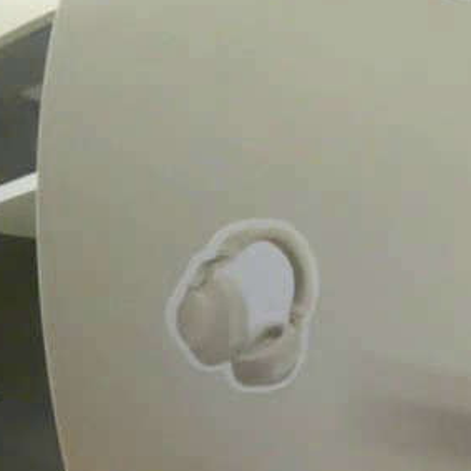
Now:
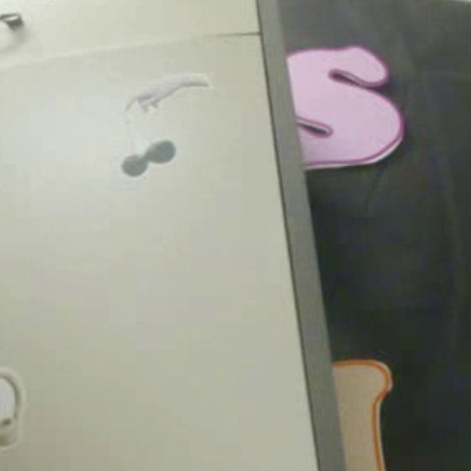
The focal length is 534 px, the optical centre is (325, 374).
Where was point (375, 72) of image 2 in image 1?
out of view
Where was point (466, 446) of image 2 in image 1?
out of view
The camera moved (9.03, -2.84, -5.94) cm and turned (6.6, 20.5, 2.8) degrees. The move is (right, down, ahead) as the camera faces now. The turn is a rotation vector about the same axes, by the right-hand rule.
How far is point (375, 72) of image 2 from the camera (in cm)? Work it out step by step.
Same point in image 1: out of view, so can't triangulate
Estimated depth ≈ 68.1 cm
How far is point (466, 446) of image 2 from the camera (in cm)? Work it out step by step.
Same point in image 1: out of view, so can't triangulate
Estimated depth ≈ 70.1 cm
